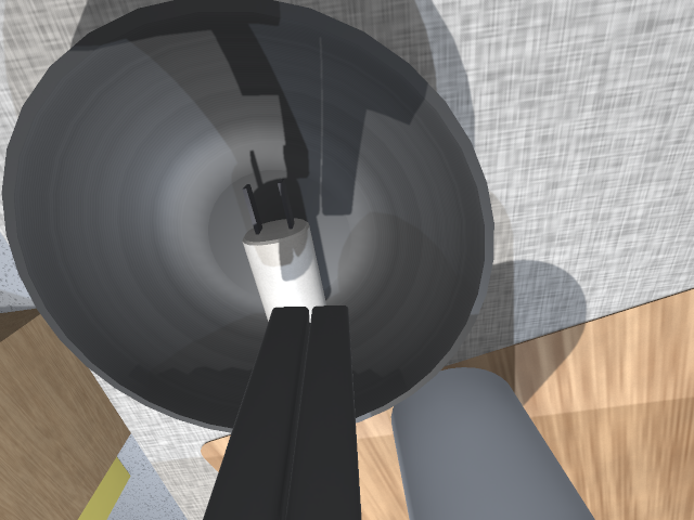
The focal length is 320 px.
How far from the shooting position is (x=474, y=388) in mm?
165

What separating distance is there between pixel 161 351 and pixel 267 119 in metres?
0.104

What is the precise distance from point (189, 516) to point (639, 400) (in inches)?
12.43

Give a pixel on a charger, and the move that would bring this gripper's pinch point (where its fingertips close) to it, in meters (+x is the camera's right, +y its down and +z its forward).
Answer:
[282,258], offset (-0.011, -0.020, 0.008)

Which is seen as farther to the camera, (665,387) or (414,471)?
(665,387)

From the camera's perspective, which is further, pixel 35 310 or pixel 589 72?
pixel 35 310

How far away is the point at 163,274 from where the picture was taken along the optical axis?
13.5cm

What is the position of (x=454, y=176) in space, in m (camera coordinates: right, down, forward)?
(0.034, -0.026, 0.099)

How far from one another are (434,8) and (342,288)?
112mm

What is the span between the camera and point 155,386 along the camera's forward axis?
129 mm

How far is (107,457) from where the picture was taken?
1.130m

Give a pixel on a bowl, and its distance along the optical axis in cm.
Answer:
(176,218), 13.0 cm

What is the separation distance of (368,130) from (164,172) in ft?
0.251

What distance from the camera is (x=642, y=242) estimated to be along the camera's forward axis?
5.90 inches

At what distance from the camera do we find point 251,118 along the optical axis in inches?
4.38

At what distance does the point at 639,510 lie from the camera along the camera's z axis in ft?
0.833

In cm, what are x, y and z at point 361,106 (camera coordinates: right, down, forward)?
(0.5, -4.8, 10.0)

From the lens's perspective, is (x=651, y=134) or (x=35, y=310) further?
(x=35, y=310)

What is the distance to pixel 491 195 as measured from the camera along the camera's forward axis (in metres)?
0.137
